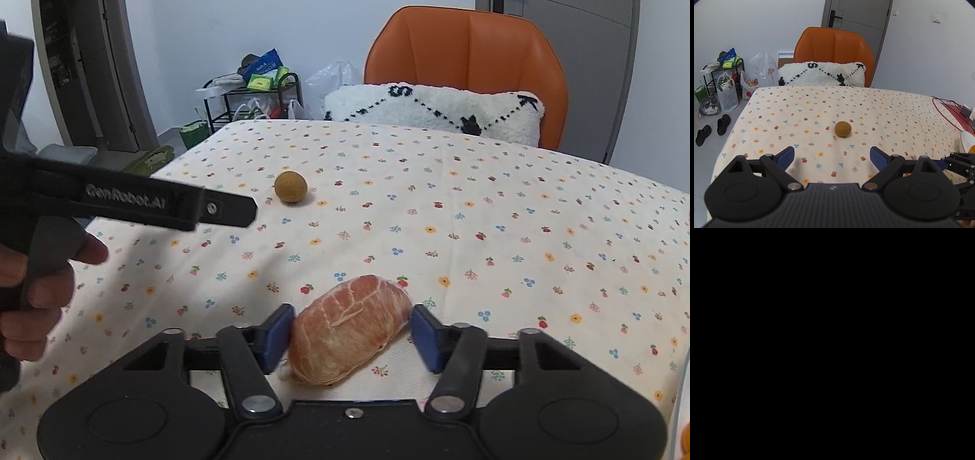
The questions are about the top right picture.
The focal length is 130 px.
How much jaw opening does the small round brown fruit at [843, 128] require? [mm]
28 mm.
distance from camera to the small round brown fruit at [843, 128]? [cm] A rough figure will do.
21 cm.
